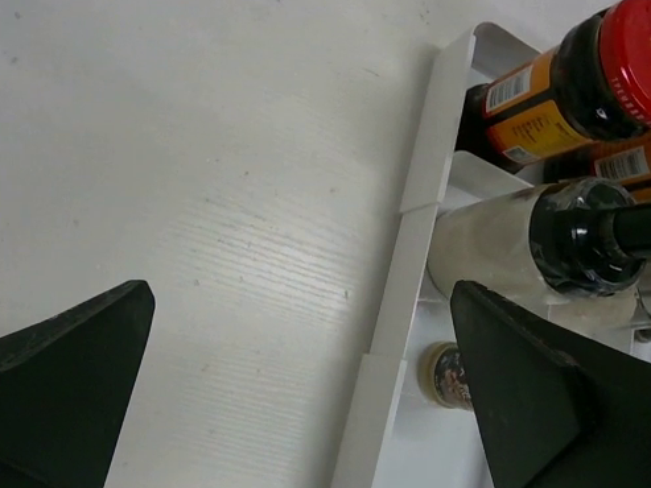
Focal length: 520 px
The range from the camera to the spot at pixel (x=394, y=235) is 33.0 cm.
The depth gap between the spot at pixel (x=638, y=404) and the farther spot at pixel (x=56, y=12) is 19.7 cm.
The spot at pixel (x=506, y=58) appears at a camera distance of 35.9 cm.
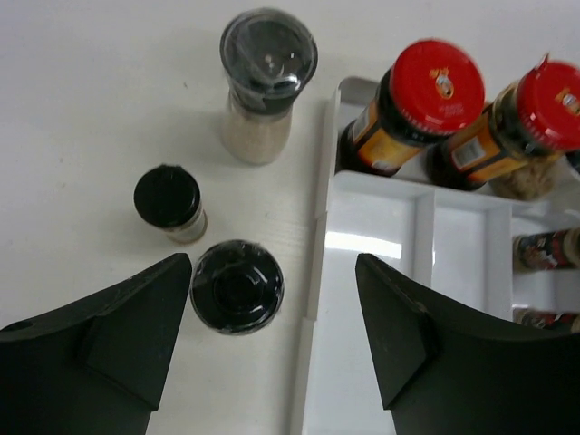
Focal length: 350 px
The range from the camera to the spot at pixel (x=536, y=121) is 23.7 cm.
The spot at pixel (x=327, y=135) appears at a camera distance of 33.4 cm.
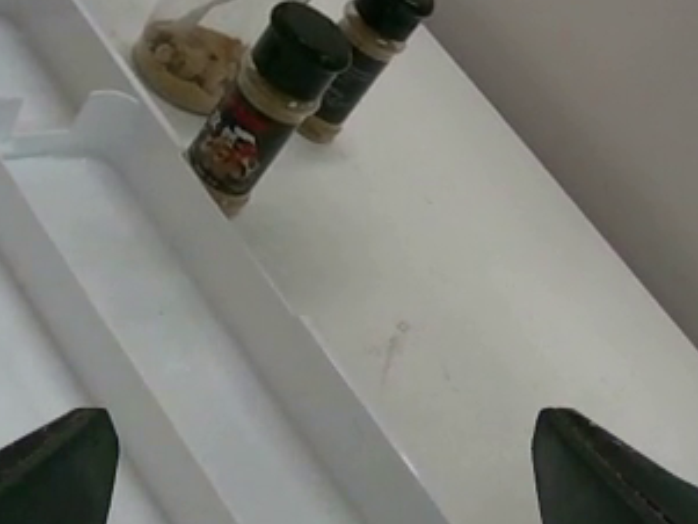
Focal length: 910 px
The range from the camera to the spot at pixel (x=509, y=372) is 51.5 cm.
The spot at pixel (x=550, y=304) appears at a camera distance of 59.1 cm.
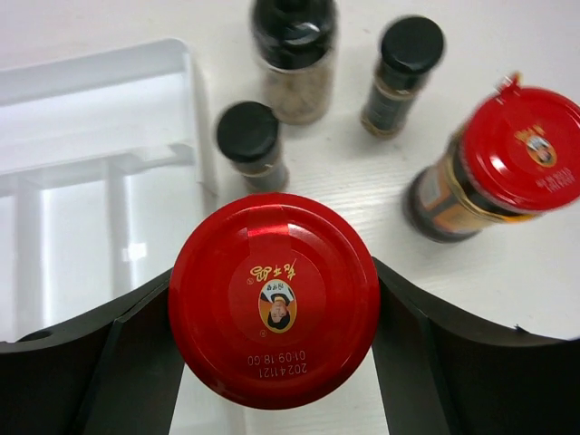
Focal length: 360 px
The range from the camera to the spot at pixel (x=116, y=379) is 8.0 cm.
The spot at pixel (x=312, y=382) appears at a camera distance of 10.3 cm.
